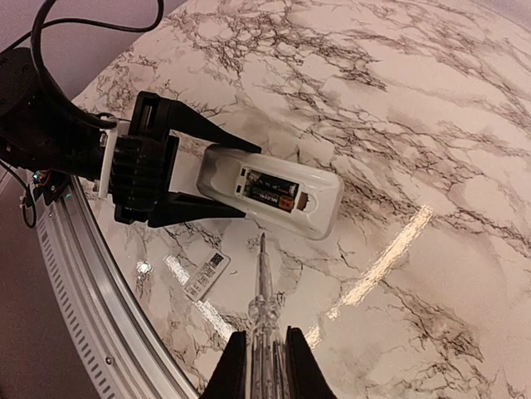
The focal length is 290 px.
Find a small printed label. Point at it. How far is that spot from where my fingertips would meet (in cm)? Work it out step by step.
Where the fingertips would meet: at (265, 340), depth: about 9.4 cm
Small printed label: at (205, 276), depth: about 27.8 cm
Ahead = object depth - fingertip depth = 27.8 - 9.4 = 18.4 cm
Right of the fingertips: about -5.7 cm
Down from the fingertips: about 2.8 cm
Straight-line distance = sqrt(ahead^2 + right^2 + down^2) = sqrt(18.4^2 + (-5.7)^2 + 2.8^2) = 19.5 cm
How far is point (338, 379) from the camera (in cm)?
20.7
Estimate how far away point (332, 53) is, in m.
0.354
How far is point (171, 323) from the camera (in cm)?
27.1
